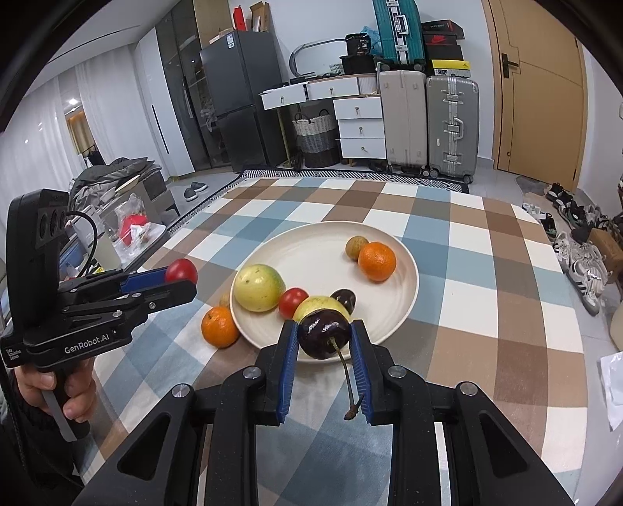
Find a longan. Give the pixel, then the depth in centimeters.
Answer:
(225,300), 28.2 centimeters

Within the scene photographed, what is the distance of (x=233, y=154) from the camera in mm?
2412

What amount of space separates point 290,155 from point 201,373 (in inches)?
99.85

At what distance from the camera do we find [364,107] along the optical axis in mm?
1628

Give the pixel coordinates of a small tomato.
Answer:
(293, 302)

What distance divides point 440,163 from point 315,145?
1162 millimetres

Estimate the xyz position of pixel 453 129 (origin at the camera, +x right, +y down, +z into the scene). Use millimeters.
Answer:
(1006, -1078, 1410)

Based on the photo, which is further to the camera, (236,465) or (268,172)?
(268,172)

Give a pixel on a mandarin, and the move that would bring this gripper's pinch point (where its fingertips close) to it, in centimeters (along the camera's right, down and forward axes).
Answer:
(377, 261), offset (6.3, -4.6, 14.7)

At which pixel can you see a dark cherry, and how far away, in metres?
(323,336), 0.125 metres

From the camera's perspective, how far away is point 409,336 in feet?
0.782

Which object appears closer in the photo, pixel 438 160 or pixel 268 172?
pixel 438 160

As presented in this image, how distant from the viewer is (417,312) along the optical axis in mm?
258

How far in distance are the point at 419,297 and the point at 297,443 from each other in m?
0.213

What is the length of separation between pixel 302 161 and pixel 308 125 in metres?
0.465

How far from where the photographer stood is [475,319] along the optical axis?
9.19 inches

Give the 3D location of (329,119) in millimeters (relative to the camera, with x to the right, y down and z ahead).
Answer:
(62, -1405, 1920)

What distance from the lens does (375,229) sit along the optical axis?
334mm

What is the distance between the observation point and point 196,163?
114.34 inches

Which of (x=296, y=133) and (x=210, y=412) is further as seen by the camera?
(x=296, y=133)

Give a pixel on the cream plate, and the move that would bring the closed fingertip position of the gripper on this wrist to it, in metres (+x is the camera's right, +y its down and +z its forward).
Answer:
[327,249], offset (0.006, -0.066, 0.232)

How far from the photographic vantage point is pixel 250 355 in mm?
249
